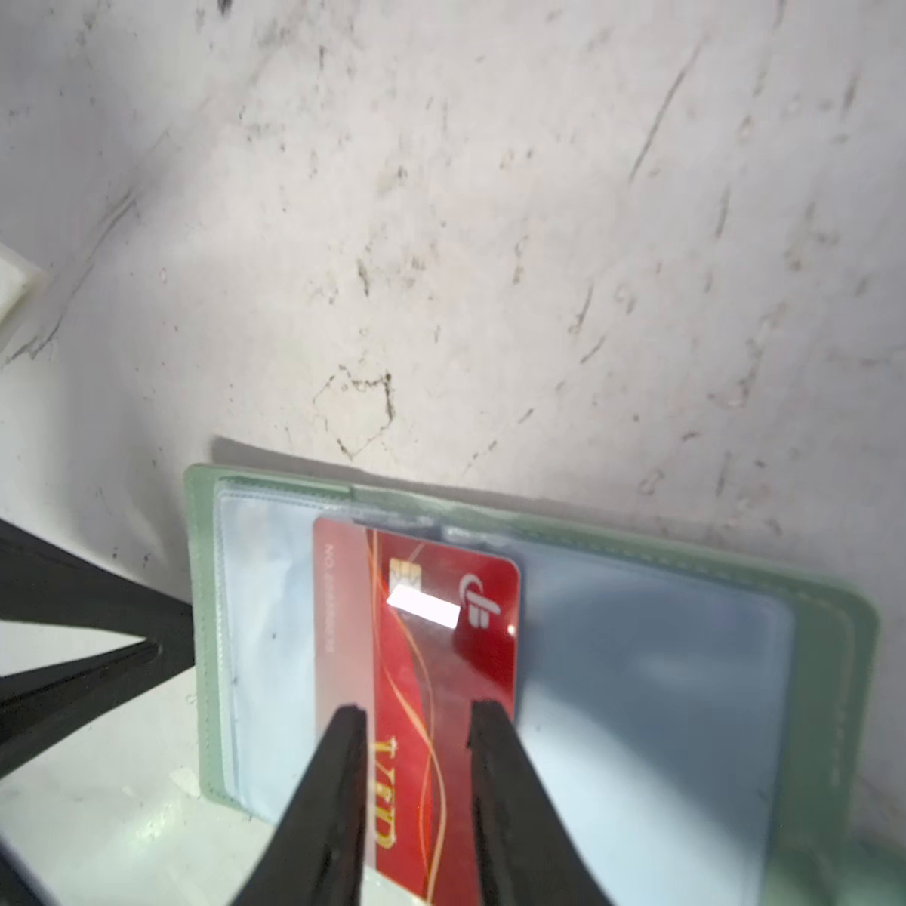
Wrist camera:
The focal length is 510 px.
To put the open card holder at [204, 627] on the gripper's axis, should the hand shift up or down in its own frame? Down
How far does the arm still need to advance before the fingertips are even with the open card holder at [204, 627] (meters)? 0.057 m
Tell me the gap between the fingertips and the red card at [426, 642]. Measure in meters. 0.029 m
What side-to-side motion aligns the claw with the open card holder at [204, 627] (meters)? Left by 0.067 m
